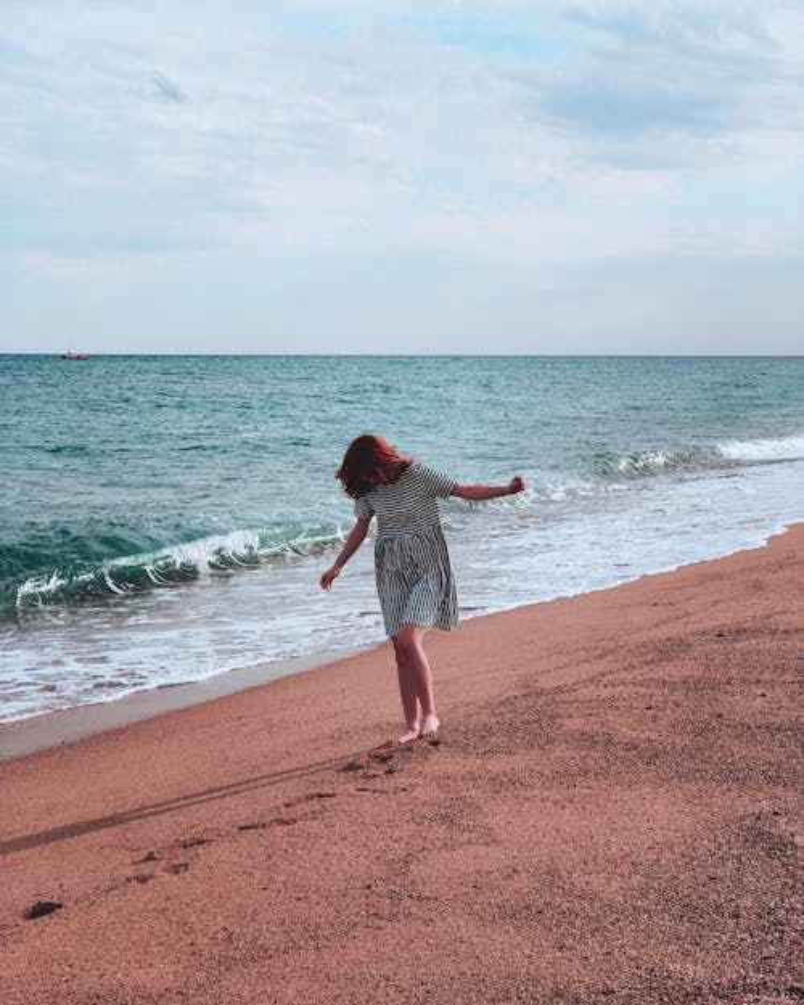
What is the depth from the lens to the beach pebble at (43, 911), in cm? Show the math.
Edges: (23, 916), (63, 904)
True span parallel to the image plane: about 14.7 cm
Span in the image = sqrt((63 - 23)^2 + (916 - 904)^2) = 42 px
Focal length: about 1050 px
Depth = focal length * true span / span in the image = 1050 * 14.7 / 42 = 367.5 cm
